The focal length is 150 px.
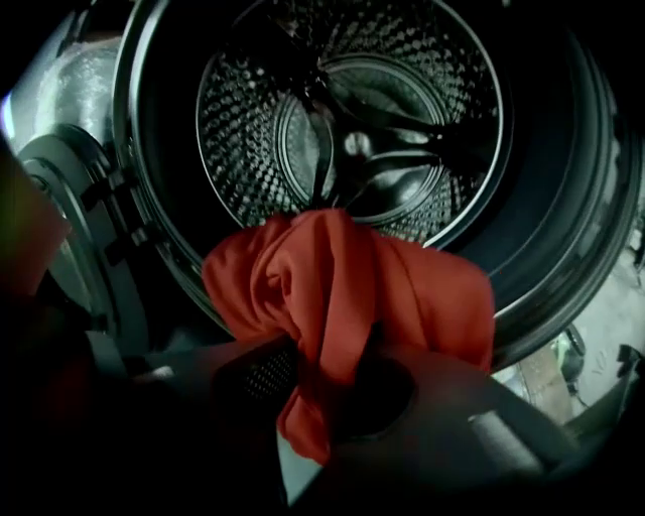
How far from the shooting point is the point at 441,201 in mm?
318

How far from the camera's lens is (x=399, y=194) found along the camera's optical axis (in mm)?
409

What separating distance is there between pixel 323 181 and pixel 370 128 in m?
0.209

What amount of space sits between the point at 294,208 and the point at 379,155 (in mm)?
311

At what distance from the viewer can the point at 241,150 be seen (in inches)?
12.42

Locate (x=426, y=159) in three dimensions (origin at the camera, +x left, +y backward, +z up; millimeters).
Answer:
(-287, -328, 253)

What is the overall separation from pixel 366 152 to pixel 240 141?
347mm

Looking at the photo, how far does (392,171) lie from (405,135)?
108 millimetres

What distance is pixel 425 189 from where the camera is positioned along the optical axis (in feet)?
1.199

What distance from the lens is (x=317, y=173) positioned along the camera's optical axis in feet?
1.454

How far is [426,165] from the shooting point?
13.22 inches

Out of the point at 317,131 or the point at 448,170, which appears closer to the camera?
the point at 448,170

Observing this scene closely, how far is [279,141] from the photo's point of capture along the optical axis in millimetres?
424

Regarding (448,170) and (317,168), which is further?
(317,168)

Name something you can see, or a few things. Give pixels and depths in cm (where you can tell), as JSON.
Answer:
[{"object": "perforated drum", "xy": [352, 130], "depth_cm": 37.1}, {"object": "cloth", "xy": [334, 292]}]

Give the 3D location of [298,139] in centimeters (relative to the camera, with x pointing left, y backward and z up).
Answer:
(7.0, -41.5, 35.7)

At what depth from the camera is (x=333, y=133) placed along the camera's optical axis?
0.362 metres
